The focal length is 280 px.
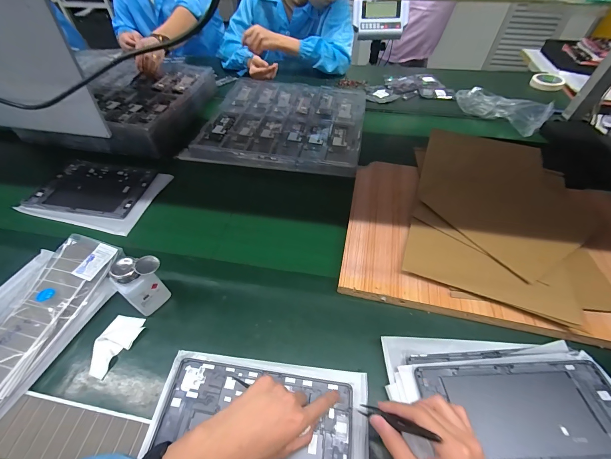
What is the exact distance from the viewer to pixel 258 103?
0.897 metres

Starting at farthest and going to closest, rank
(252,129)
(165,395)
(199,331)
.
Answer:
(252,129), (199,331), (165,395)

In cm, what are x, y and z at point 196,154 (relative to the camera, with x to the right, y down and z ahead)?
(-27.8, -19.1, 71.4)

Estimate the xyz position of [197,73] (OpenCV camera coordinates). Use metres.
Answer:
(-0.354, -0.510, 0.918)

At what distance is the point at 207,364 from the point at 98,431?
156 mm

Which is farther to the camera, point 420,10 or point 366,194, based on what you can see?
point 420,10

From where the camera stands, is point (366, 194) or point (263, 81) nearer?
point (366, 194)

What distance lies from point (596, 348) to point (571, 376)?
91mm

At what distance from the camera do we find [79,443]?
0.366 metres

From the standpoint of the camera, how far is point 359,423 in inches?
14.99

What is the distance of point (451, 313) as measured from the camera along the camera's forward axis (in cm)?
47.0

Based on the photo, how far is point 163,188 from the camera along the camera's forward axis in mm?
676

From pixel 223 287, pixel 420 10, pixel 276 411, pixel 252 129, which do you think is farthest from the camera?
pixel 420 10

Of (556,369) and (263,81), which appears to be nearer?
(556,369)

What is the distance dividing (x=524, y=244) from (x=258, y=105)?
78.0cm

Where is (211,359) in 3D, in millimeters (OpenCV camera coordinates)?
(-145, 199, 430)

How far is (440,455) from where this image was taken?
0.859 ft

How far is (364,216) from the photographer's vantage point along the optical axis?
0.587 metres

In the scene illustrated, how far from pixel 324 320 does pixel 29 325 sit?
0.458 m

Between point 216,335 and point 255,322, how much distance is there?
0.219ft

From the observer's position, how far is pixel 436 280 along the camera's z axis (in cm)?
48.9

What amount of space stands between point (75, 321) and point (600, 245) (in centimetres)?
93.9

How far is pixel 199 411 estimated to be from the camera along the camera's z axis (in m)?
0.387
